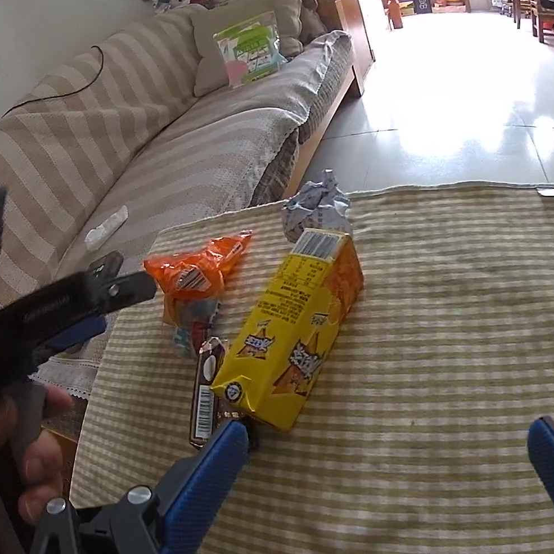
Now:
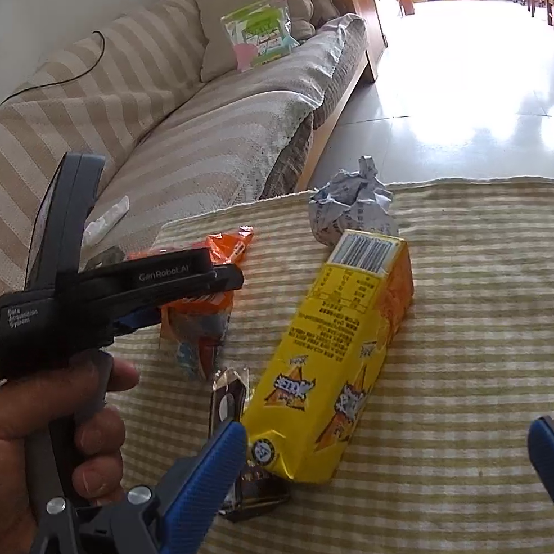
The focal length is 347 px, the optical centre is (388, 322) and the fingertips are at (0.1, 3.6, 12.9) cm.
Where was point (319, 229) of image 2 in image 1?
[288, 230]
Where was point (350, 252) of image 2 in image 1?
[307, 244]
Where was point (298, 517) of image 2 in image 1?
[263, 462]
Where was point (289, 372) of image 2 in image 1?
[256, 332]
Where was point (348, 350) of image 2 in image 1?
[300, 315]
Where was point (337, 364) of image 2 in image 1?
[291, 325]
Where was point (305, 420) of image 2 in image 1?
[266, 367]
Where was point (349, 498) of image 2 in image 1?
[305, 444]
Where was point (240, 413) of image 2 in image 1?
[219, 369]
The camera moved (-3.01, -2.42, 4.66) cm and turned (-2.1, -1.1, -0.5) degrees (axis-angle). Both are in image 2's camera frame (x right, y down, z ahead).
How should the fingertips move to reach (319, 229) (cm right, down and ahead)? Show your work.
In image 1: (288, 230)
Lens distortion: too large to triangulate
Depth ≈ 22.4 cm
Right of the camera ≈ -4.6 cm
Down from the camera ≈ -6.2 cm
From the fingertips = (right, down, depth) - fingertips = (-4.6, -6.2, 22.4) - (0.1, 3.6, 12.9) = (-4.7, -9.8, 9.5) cm
Between the fingers? no
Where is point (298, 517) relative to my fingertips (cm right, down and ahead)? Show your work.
In image 1: (263, 462)
Lens distortion: too large to triangulate
Depth ≈ 17.1 cm
Right of the camera ≈ -5.1 cm
Down from the camera ≈ 11.2 cm
From the fingertips = (right, down, depth) - fingertips = (-5.1, 11.2, 17.1) - (0.1, 3.6, 12.9) = (-5.2, 7.6, 4.2) cm
Between the fingers? no
